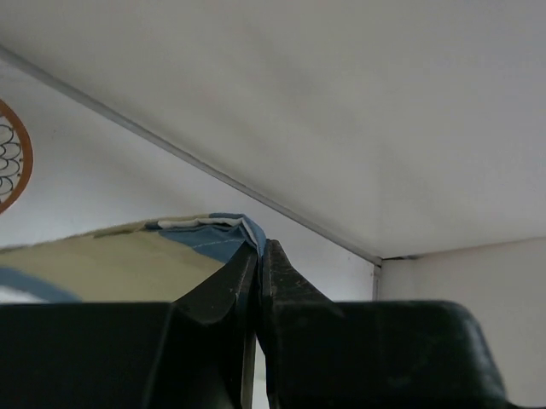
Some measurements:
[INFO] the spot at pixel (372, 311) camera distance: 33 millimeters
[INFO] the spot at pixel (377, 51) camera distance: 379 millimeters
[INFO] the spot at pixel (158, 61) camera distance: 448 millimeters
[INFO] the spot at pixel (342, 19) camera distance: 352 millimeters
